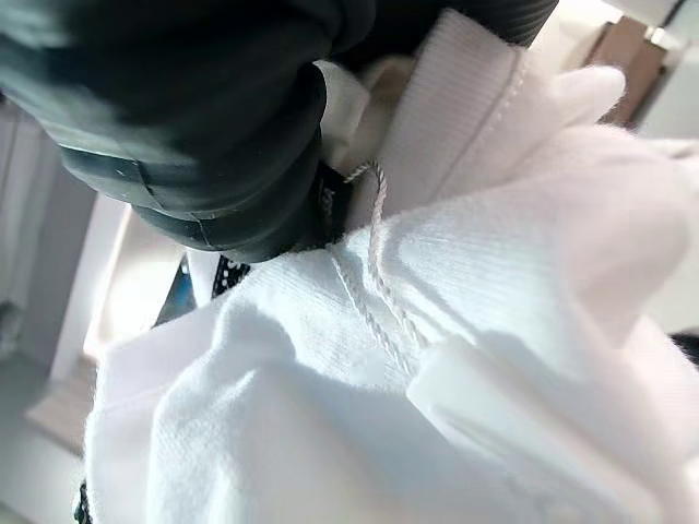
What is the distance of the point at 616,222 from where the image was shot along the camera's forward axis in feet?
0.249

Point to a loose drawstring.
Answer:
(377, 273)

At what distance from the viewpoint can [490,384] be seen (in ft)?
0.266

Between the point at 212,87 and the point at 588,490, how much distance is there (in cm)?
11.1

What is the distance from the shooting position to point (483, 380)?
82mm

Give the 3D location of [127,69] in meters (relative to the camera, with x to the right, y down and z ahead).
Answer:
(-0.036, -0.036, 0.061)

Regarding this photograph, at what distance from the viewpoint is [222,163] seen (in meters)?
0.065

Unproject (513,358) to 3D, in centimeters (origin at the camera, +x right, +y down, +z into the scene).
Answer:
(4.1, 1.9, 8.0)

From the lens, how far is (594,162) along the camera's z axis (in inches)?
3.20

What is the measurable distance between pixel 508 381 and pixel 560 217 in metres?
0.038

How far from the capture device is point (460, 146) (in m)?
0.080

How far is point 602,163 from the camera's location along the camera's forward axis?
8.1 cm

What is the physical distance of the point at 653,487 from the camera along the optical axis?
0.250 ft

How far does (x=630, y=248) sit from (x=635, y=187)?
14 millimetres

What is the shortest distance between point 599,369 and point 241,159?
0.281ft
